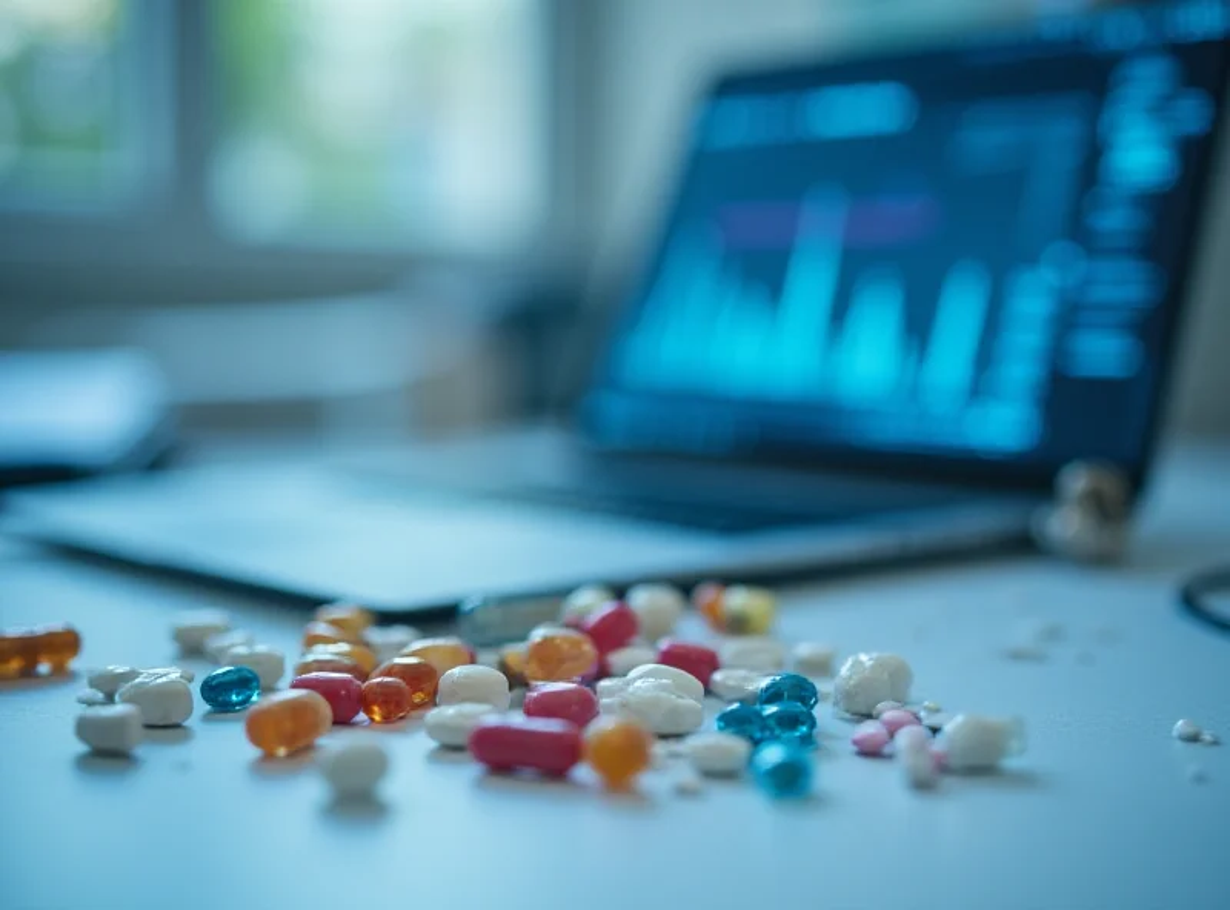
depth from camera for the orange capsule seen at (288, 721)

32.6 cm

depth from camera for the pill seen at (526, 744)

31.8 cm

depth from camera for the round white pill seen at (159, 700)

34.0 cm

